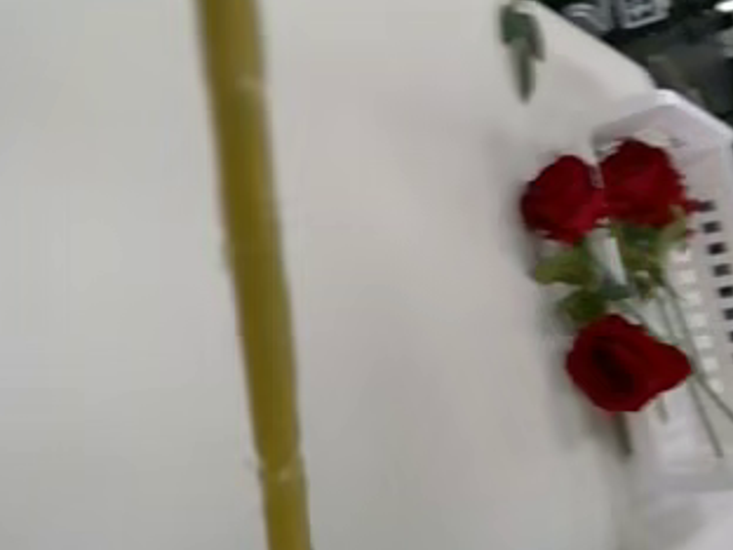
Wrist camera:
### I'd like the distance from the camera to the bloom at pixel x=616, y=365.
30.7 inches.

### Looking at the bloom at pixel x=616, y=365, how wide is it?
3.2 inches.

